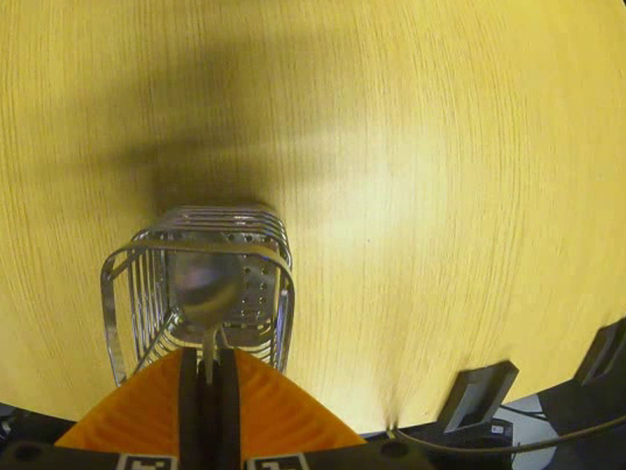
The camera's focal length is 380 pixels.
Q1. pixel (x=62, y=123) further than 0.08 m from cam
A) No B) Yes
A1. B

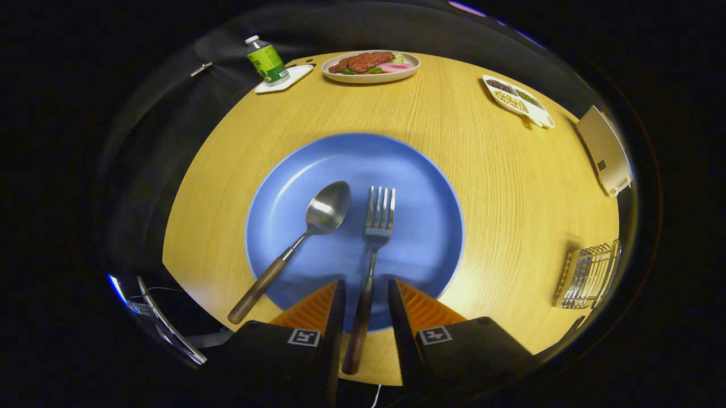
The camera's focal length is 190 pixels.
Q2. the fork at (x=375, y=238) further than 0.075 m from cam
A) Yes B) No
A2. A

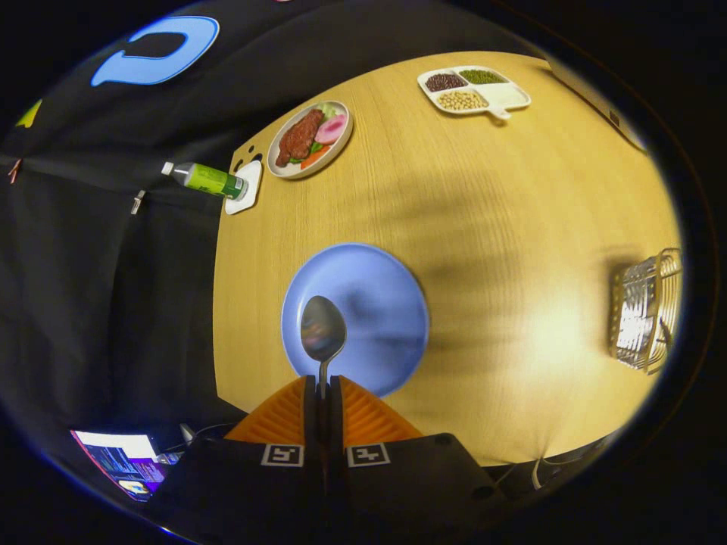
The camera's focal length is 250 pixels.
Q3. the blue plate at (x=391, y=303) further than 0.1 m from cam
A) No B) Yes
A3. B

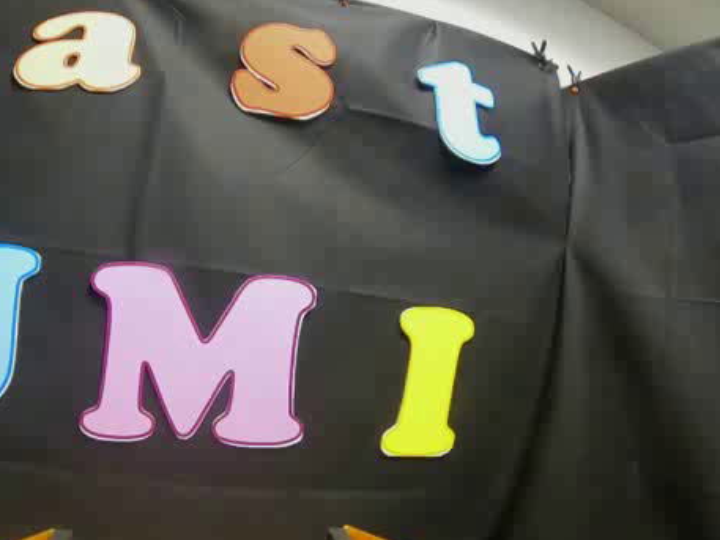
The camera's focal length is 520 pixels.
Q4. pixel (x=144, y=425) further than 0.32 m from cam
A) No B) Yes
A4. B

